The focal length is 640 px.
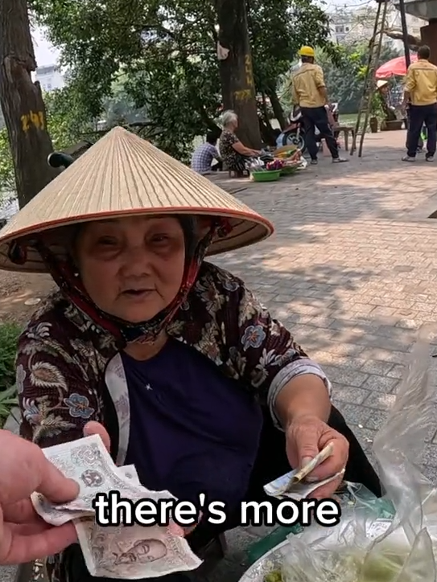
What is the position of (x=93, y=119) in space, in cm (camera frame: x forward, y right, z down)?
(1348, -264, -364)

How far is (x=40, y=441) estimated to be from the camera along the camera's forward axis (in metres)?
1.34

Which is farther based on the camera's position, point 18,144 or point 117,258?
point 18,144

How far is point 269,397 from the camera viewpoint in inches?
65.8

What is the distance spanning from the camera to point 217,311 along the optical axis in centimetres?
167

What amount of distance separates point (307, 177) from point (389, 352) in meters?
6.33

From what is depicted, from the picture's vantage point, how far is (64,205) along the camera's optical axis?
1374 millimetres

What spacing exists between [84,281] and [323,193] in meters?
6.95

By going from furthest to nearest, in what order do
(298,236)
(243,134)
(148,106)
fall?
1. (148,106)
2. (243,134)
3. (298,236)

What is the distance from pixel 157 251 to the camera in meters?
1.47

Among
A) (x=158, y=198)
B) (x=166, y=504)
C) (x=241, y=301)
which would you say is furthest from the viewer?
(x=241, y=301)

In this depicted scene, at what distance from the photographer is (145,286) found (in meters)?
1.45

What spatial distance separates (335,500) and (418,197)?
20.2ft

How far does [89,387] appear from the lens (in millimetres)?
1472

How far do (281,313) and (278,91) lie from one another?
10531 millimetres

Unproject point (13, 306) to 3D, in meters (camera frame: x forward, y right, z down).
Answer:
(4.98, -1.60, 0.12)

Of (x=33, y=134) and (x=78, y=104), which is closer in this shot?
(x=33, y=134)

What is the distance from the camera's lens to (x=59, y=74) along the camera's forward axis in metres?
13.6

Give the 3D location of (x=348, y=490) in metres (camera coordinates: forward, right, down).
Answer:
(1.57, 0.32, 0.49)

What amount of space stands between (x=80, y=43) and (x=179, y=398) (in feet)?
41.1

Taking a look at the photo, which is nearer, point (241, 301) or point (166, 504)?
point (166, 504)

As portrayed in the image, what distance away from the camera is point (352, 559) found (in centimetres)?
134

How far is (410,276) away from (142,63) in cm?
996
